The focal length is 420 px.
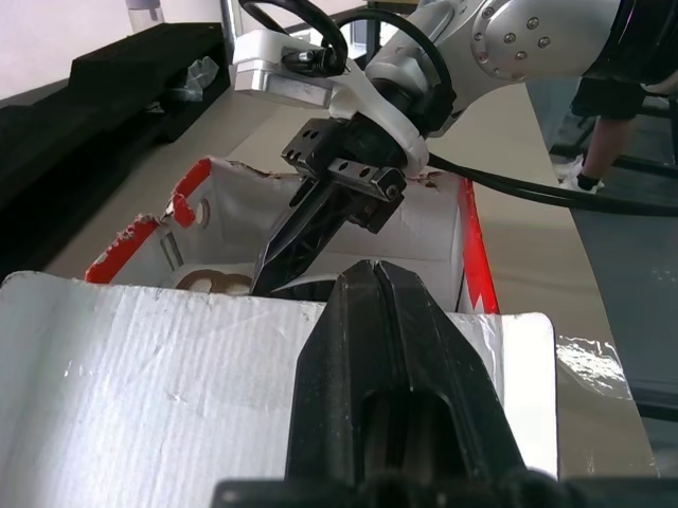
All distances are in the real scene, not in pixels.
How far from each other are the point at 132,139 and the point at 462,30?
366mm

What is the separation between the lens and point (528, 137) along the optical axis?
49.4cm

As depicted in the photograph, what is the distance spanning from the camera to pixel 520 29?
0.20 m

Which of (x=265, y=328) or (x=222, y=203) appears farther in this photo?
(x=222, y=203)

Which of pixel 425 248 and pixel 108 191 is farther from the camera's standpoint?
pixel 108 191

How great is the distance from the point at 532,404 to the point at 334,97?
15.9 cm

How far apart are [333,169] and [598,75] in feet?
0.50

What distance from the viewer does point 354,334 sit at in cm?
6.6

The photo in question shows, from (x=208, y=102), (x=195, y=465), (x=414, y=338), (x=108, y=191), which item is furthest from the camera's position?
(x=208, y=102)

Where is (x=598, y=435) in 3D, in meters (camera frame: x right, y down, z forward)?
(0.129, 0.089, 0.205)

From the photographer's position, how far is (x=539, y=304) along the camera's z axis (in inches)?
10.76

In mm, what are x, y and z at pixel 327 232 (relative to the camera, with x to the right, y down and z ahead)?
(-6, -13, 223)

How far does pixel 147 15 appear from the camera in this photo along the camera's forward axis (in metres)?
0.66

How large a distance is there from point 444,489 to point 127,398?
12.2cm

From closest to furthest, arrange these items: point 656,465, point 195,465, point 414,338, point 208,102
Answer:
point 414,338
point 195,465
point 656,465
point 208,102

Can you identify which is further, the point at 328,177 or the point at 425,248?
the point at 425,248

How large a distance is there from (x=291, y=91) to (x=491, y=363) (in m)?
0.14

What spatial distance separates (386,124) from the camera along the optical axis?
21.4 cm

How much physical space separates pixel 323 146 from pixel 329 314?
153 millimetres

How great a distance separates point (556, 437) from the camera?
4.71 inches

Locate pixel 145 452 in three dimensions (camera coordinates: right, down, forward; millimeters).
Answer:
(-61, 62, 130)

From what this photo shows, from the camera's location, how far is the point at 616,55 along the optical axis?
0.21 metres

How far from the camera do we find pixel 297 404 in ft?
0.20
